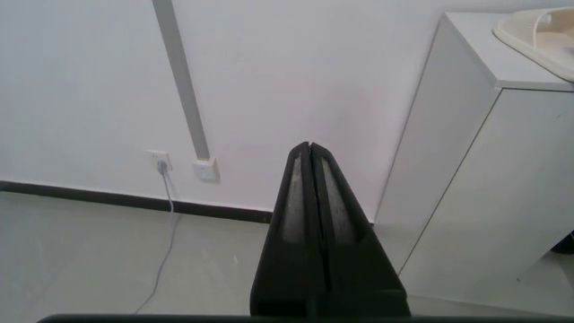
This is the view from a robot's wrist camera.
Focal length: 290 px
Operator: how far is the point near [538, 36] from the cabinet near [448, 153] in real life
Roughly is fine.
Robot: 0.18 metres
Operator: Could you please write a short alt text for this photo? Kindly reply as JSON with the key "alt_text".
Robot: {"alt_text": "A black gripper in front of a white wall with a plugged-in cord, beside a white cabinet with a cream-coloured item on top"}
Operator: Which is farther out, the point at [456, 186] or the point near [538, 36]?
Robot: The point at [456, 186]
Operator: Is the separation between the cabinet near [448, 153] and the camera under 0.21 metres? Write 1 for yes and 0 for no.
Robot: 0
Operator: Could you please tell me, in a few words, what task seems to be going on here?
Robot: Unclear; no object is visibly being handled
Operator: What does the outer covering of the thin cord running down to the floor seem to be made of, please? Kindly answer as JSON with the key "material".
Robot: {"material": "plastic"}
